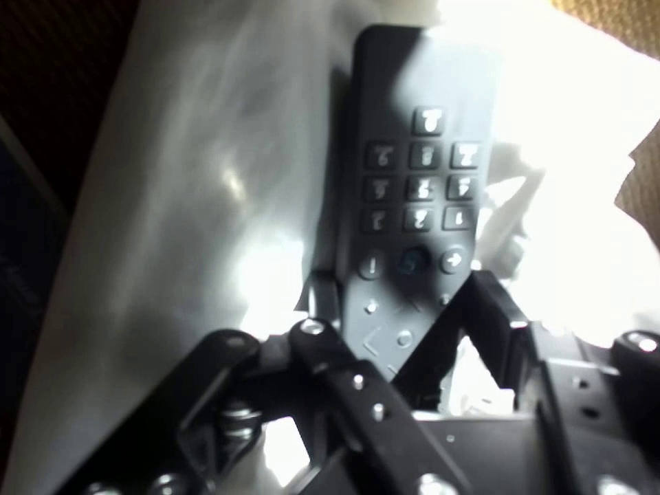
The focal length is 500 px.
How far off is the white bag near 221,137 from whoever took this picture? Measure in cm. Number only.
12.8
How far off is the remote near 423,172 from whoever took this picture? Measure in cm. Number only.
14.6
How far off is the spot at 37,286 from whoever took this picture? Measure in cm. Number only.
15.7
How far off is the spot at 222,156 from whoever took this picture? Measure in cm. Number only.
13.0
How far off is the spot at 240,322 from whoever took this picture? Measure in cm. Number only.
14.5
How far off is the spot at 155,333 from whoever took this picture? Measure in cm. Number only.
13.3
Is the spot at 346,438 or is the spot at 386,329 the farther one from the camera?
spot at 386,329
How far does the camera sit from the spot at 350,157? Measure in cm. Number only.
14.2
